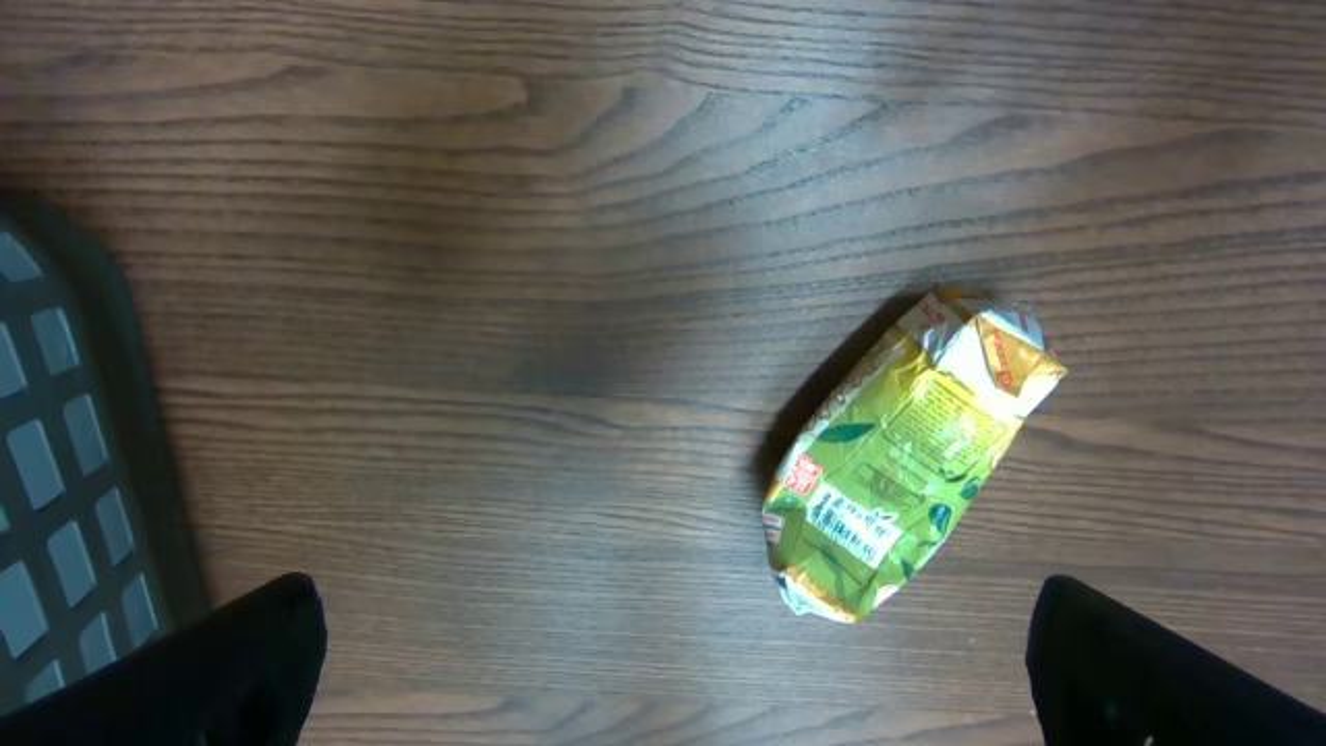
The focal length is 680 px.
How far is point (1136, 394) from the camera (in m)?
0.286
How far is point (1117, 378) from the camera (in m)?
0.283
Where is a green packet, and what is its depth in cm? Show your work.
Pixel: (900, 446)
Edge pixels: (789, 604), (1002, 303)
Size in pixels = √((1002 − 789)² + (604 − 303)²) = 369 px
Physical size ≈ 14.0 cm
Distance = focal length × physical size ÷ size in pixels = 680 × 14.0 ÷ 369 = 25.8 cm
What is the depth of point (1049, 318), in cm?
27.4
